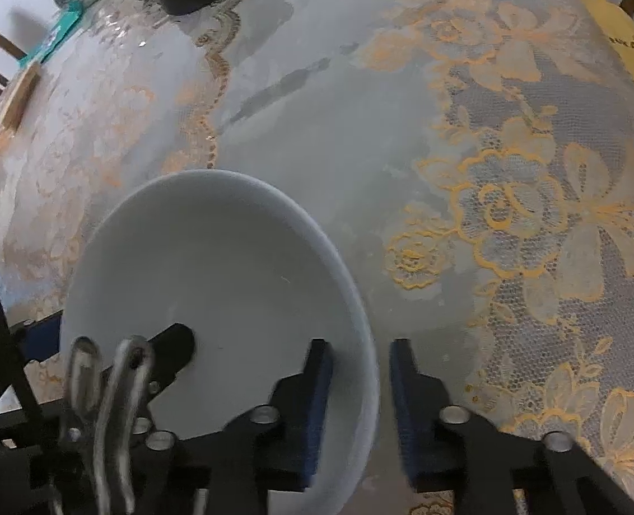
If you measured straight from the spot at (367, 93) to the spot at (406, 333) with a ruler, what would you get?
[A] 4.8 inches
[B] 2.4 inches
[C] 1.2 inches
[A] 4.8 inches
which is nearer, the spot at (498, 77) or the spot at (607, 294)
[A] the spot at (498, 77)
[B] the spot at (607, 294)
[B] the spot at (607, 294)
Taking the spot at (406, 333) as the closer one, how much farther is the spot at (367, 93)?
[A] 0.5 inches
[B] 0.3 inches
[C] 0.8 inches
[D] 1.3 inches
[D] 1.3 inches
If I'm looking through this camera, how far away is the spot at (451, 101)?
[A] 2.3 inches
[B] 1.5 inches
[C] 3.7 inches
[D] 6.0 inches
[D] 6.0 inches
What is the depth value of the spot at (564, 112)?
[A] 1.0 inches
[B] 5.3 inches
[C] 3.1 inches
[D] 1.8 inches
[B] 5.3 inches
how far apart the spot at (451, 101) and the spot at (607, 294)
[A] 8.1 inches
[B] 4.8 inches
[B] 4.8 inches
How far would I have to move to get from the spot at (564, 112) to the spot at (498, 77) in a straight line?
[A] 3.5 inches
[B] 1.6 inches
[B] 1.6 inches
What depth would a depth sensor at the camera report for the spot at (525, 411)?
[A] 4.4 inches
[B] 2.2 inches
[A] 4.4 inches
